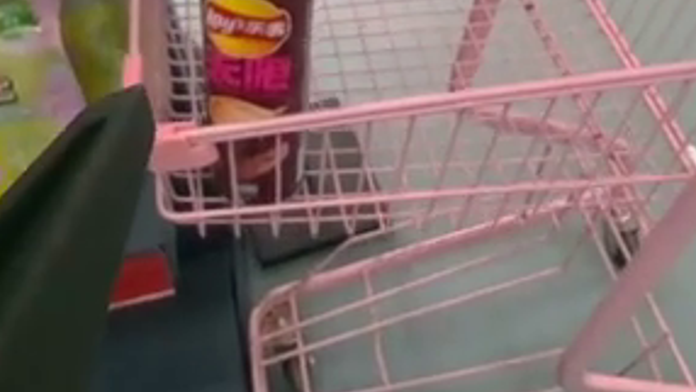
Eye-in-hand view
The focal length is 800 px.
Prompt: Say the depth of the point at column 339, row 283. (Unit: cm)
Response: Somewhere near 121.7 centimetres.

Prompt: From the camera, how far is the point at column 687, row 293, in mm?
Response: I'd say 1225 millimetres.

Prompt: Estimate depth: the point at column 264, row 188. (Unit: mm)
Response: Looks like 564 millimetres.

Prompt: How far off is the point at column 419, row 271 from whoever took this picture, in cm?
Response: About 127.0 centimetres.

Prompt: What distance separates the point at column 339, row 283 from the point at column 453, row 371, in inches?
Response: About 8.3 inches apart.

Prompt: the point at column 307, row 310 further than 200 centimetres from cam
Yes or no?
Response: No.

